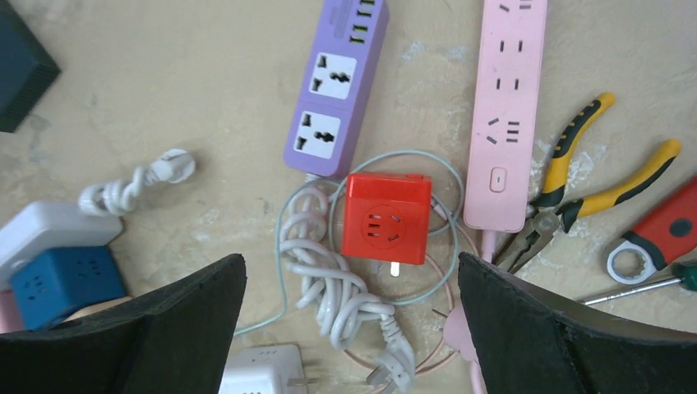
Query: Would pushing the white power strip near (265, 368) to the right, as seen from the camera, move it toward the blue cube plug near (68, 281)?
Result: no
Query: For someone standing behind the camera and facing the same way, is the white power strip to their right or left of the blue cube plug?
Result: right
